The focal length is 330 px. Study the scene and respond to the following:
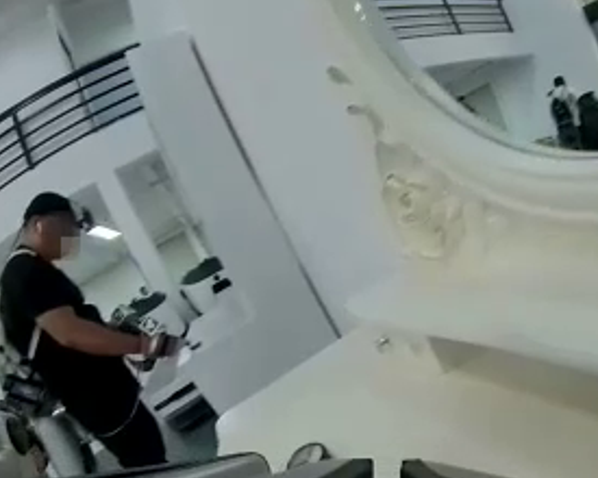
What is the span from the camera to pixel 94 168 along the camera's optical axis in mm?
3436

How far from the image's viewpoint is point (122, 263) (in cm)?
364.1

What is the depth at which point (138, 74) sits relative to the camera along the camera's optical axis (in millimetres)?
1233

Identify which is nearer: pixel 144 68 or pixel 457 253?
pixel 457 253

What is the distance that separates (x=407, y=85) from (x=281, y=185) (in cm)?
73.9

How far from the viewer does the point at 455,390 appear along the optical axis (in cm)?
29.8

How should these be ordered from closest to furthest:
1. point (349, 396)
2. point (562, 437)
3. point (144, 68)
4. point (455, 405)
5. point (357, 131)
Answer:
point (562, 437)
point (455, 405)
point (349, 396)
point (357, 131)
point (144, 68)

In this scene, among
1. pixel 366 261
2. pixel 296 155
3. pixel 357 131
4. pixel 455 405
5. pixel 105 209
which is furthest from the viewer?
pixel 105 209

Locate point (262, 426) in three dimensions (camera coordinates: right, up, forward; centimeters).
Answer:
(-6.5, -27.3, 44.3)

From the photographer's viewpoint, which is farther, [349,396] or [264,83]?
[264,83]

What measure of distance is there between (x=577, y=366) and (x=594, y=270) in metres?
0.116

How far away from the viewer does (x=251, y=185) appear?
1309mm

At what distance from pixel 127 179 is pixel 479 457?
13.783 feet

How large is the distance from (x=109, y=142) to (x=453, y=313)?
4035 mm

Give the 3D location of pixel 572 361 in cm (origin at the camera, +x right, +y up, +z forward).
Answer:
(16.6, -7.2, 14.6)

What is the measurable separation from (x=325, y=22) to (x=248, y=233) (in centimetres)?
95.2

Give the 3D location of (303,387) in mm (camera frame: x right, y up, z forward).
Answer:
(0, -236, 493)

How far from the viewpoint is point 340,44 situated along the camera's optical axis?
402mm

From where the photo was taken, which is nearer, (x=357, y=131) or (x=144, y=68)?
(x=357, y=131)

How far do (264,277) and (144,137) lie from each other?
3013 mm

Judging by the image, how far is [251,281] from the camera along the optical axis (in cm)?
128.6

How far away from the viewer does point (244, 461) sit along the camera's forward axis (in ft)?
0.434

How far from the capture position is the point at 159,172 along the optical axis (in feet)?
12.682
